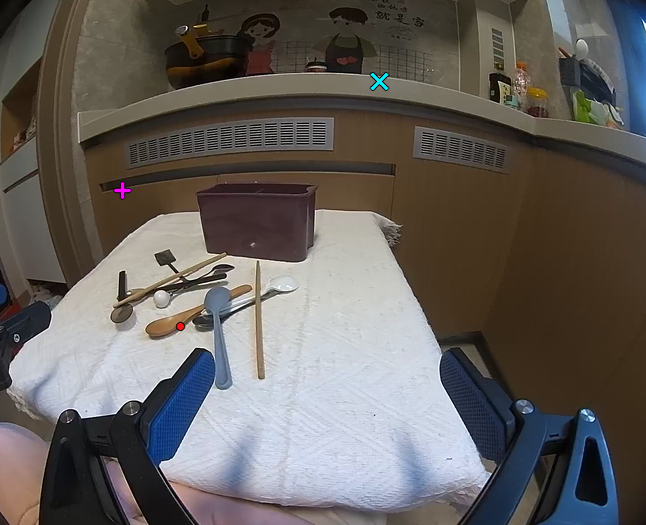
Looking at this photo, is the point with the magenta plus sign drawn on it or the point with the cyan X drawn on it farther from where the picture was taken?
the point with the magenta plus sign drawn on it
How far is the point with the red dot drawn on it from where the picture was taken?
26.2 cm
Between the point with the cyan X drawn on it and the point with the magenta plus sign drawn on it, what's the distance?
76.3 cm
